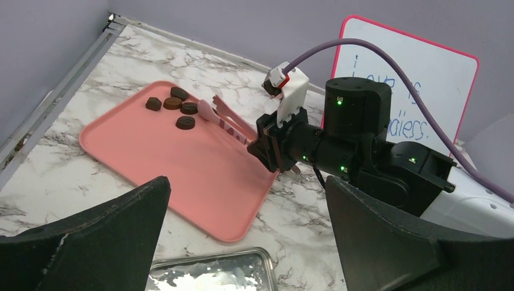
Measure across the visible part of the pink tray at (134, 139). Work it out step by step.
Real span ~ 31.0 cm
Opposite edges: (114, 108), (260, 205)
Span in the image = sqrt((260 - 114)**2 + (205 - 108)**2) = 175 px
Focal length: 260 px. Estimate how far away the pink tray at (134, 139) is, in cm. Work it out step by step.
Depth = focal length * real span / span in the image = 260 * 31.0 / 175 = 46.1 cm
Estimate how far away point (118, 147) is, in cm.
42.7
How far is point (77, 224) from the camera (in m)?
0.08
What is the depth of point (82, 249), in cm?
7.5
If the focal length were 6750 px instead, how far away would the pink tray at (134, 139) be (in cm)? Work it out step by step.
Depth = focal length * real span / span in the image = 6750 * 31.0 / 175 = 1195.7 cm
